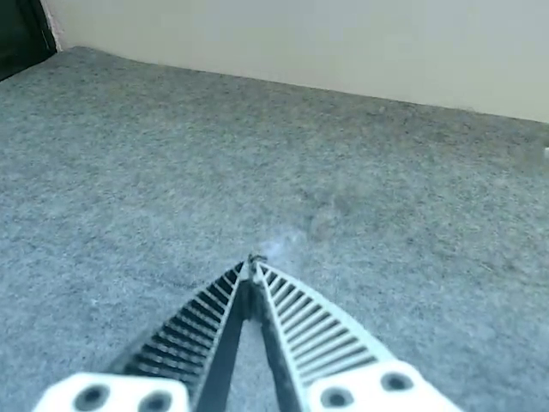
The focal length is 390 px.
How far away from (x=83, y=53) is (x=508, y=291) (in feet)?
1.814

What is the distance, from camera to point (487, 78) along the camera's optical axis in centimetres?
39.0

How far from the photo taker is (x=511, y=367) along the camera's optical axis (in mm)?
211

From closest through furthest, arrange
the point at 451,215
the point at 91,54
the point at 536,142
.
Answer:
the point at 451,215 < the point at 536,142 < the point at 91,54

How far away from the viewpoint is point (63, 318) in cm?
23.4

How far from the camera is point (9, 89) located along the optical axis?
17.67 inches

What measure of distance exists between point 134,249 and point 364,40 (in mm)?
309

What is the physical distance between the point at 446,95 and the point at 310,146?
0.550ft

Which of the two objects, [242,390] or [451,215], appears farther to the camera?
[451,215]

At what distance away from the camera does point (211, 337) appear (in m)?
0.094

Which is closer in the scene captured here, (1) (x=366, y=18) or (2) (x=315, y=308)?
(2) (x=315, y=308)

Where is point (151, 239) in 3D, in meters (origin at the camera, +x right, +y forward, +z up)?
(-0.089, 0.280, -0.025)

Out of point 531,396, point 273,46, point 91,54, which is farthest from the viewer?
point 91,54

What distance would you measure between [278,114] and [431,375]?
0.285 metres

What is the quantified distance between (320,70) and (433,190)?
0.201m

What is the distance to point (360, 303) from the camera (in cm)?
24.1

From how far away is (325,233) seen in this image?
0.284 metres

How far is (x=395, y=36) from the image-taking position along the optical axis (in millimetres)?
393

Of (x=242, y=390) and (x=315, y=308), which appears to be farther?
(x=242, y=390)

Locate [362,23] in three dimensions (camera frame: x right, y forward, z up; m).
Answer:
(0.089, 0.395, 0.185)

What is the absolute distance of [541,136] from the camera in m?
0.378

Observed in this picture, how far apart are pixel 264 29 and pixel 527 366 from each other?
389 millimetres

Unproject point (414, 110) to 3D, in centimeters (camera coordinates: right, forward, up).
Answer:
(15.0, 41.4, 10.2)
